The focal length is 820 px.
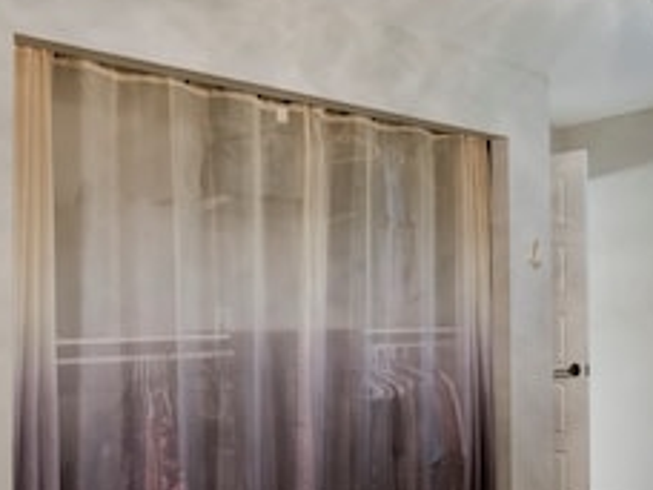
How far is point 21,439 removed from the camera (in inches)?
112

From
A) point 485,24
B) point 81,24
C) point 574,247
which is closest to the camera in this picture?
point 81,24

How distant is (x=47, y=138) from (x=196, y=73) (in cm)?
53

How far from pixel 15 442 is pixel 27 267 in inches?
21.9

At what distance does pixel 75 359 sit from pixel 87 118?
32.2 inches

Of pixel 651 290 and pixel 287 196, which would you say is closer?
pixel 287 196

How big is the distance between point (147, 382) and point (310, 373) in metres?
0.62

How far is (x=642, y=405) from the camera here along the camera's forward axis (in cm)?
448

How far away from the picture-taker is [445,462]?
12.1 feet

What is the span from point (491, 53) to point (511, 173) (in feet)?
1.82

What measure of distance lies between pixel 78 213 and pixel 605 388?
3132 millimetres

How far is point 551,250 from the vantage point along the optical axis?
13.2ft

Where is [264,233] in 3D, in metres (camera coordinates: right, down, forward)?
(-0.21, -0.04, 3.37)

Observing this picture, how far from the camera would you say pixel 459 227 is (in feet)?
12.5

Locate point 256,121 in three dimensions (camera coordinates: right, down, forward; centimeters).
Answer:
(-24, -47, 335)

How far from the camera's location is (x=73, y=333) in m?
3.02

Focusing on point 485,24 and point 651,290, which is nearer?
point 485,24

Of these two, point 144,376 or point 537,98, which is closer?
point 144,376

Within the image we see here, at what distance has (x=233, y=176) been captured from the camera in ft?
10.9

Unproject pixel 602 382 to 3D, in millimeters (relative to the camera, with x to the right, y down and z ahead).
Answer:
(1681, 837, 4729)

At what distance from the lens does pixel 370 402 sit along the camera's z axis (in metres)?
3.56

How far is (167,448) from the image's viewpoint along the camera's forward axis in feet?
10.2

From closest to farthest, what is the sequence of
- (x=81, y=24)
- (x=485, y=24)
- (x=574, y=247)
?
(x=81, y=24) → (x=485, y=24) → (x=574, y=247)
